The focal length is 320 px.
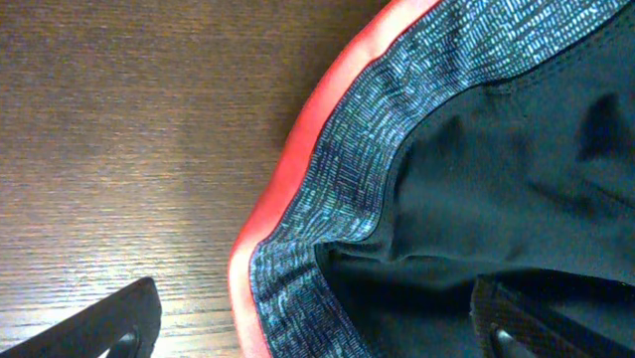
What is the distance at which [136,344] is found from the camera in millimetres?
84

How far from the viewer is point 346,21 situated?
0.14m

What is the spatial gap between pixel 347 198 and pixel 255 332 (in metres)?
0.06

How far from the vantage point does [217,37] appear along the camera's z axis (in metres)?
0.13

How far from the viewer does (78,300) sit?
0.494 ft

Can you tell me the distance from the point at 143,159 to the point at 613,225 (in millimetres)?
217

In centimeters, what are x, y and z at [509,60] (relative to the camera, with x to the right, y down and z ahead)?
(5.7, -3.6, 9.6)

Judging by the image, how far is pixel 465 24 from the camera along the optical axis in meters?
0.09

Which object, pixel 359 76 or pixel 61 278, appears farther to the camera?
pixel 61 278

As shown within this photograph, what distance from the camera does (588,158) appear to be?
144mm

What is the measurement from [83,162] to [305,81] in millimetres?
102

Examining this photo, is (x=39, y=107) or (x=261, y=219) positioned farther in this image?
(x=39, y=107)

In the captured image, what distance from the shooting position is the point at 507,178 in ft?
0.48

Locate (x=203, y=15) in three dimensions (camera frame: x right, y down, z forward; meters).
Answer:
(-0.047, -0.067, 0.132)

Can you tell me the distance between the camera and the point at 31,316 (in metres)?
0.15

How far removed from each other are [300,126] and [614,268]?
0.552 feet

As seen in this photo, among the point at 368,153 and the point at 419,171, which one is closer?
the point at 368,153

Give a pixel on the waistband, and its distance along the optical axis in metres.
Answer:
[327, 189], 0.105 metres
